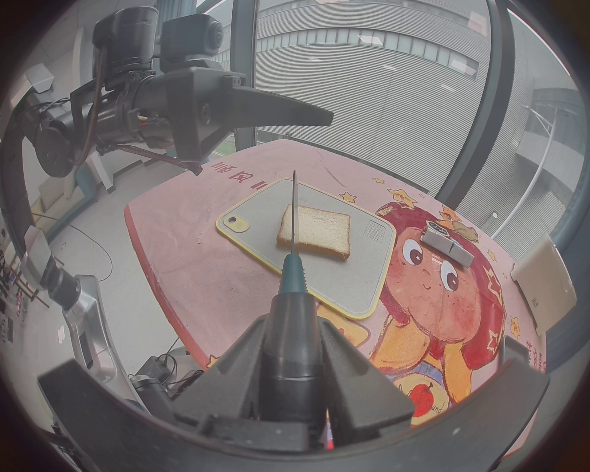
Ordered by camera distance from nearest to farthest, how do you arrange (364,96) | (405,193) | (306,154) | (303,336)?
1. (303,336)
2. (405,193)
3. (306,154)
4. (364,96)

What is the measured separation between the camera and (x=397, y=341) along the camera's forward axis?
0.140 metres

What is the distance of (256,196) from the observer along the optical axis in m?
0.290

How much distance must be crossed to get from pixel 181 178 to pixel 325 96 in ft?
3.011

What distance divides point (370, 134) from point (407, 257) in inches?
32.69

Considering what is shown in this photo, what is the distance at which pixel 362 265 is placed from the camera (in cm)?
20.4

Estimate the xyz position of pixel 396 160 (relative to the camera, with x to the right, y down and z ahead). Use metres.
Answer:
(0.561, -0.417, 0.738)

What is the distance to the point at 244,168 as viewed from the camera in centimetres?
37.6

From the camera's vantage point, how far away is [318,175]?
0.376m

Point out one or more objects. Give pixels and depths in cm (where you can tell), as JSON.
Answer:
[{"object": "cutting board", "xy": [352, 280], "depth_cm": 18.8}, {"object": "bread", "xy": [315, 231], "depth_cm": 22.4}, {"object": "knife", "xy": [293, 211]}]

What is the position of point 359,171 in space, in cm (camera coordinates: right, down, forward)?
(18.7, -18.8, 42.5)

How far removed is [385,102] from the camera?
0.588 m

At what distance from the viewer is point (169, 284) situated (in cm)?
16.3

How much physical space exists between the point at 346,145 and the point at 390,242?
86.4 centimetres

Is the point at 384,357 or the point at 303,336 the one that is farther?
the point at 384,357

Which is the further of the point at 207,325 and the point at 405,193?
the point at 405,193

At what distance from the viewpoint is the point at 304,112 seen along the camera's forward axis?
9.3cm

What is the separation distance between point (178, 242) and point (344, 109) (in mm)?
1010
